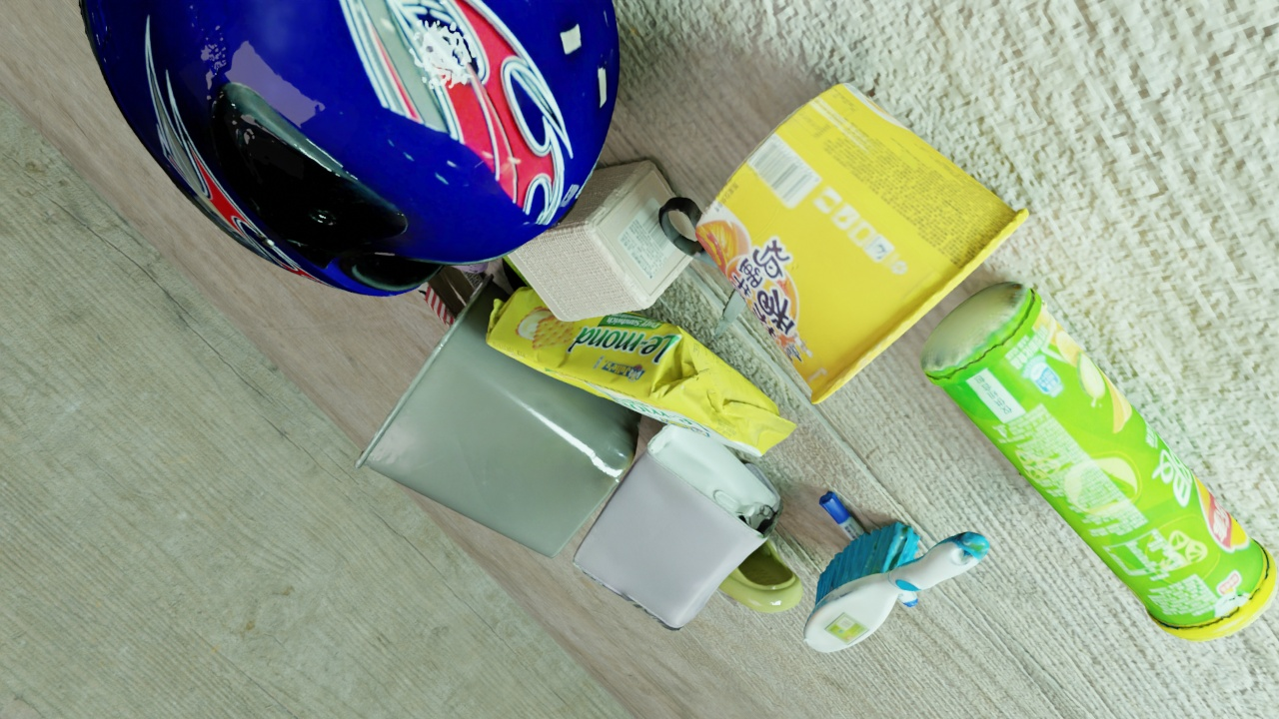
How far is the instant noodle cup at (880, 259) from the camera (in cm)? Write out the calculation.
Edge pixels: (815, 402), (1027, 211)
Actual size: about 14.5 cm
Size in pixels = sqrt((1027 - 815)^2 + (402 - 211)^2) = 285 px
Focal length: about 920 px
Depth = focal length * actual size / size in pixels = 920 * 14.5 / 285 = 46.8 cm
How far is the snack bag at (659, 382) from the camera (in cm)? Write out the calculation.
Edge pixels: (495, 302), (795, 427)
Actual size: about 27.4 cm
Size in pixels = sqrt((795 - 495)^2 + (427 - 302)^2) = 325 px
Depth = focal length * actual size / size in pixels = 920 * 27.4 / 325 = 77.6 cm
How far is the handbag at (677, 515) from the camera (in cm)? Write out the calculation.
Edge pixels: (728, 448), (627, 600)
Actual size: about 18.6 cm
Size in pixels = sqrt((728 - 627)^2 + (600 - 448)^2) = 182 px
Depth = focal length * actual size / size in pixels = 920 * 18.6 / 182 = 94.0 cm
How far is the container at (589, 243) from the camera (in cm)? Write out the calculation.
Edge pixels: (550, 310), (675, 192)
Actual size: about 12.7 cm
Size in pixels = sqrt((675 - 550)^2 + (310 - 192)^2) = 172 px
Depth = focal length * actual size / size in pixels = 920 * 12.7 / 172 = 67.9 cm
